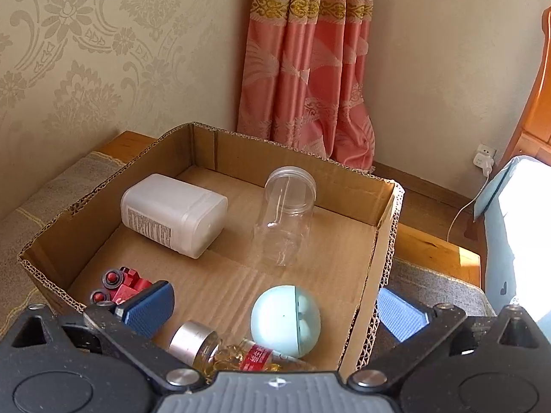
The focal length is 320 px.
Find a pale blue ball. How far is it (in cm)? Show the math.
Position in the image: (286, 321)
Endpoints: (250, 315), (320, 326)
Span in pixels = sqrt((320 - 250)^2 + (326 - 315)^2) = 71 px
Physical span: about 5.3 cm
Distance = focal length * physical span / span in pixels = 320 * 5.3 / 71 = 23.9 cm
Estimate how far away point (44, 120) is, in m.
0.327
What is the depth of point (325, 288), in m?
0.275
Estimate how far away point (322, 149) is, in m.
1.033
